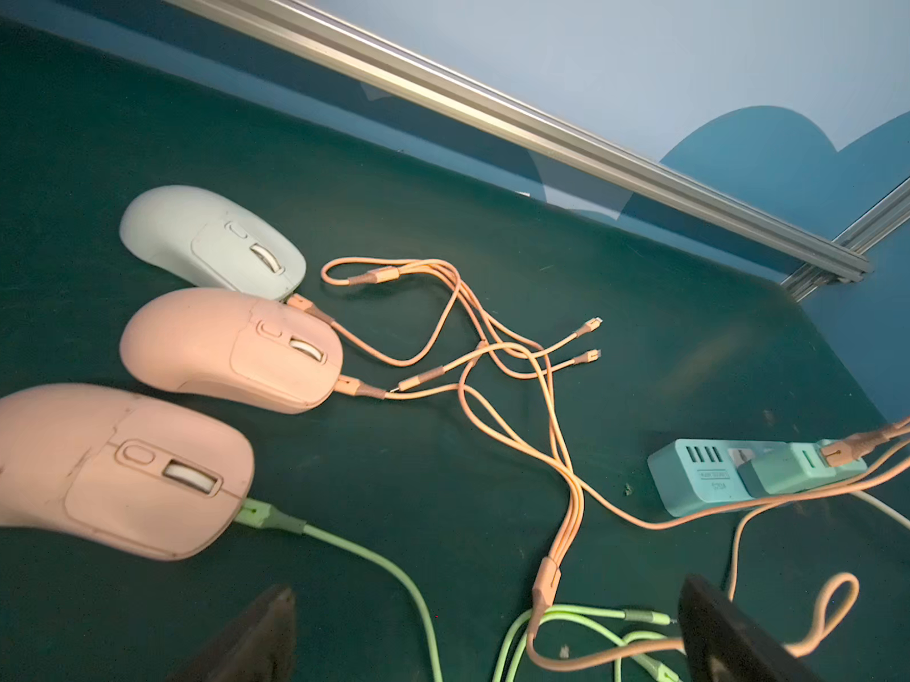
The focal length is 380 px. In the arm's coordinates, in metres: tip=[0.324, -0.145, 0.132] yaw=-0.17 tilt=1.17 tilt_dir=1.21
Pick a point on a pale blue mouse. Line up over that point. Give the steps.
Pale blue mouse: pixel (207, 236)
Where the gripper would land: (385, 635)
Offset right in the image ≈ -0.141 m
Offset up in the image ≈ 0.181 m
Image right, in the arm's axes = (cos(yaw), sin(yaw)) = (cos(-0.17), sin(-0.17)) = (0.986, -0.169)
Image up, in the arm's axes = (-sin(yaw), cos(yaw)) = (0.169, 0.986)
Move = offset right · image right + offset up · image up = -0.141 · (0.986, -0.169) + 0.181 · (0.169, 0.986) = (-0.108, 0.202) m
New position = tip + move = (0.324, -0.145) + (-0.108, 0.202) = (0.216, 0.057) m
Distance to move = √((-0.108)² + 0.202²) = 0.229 m
Lined up to begin with (within 0.02 m)? 0.229 ≥ 0.02, so no
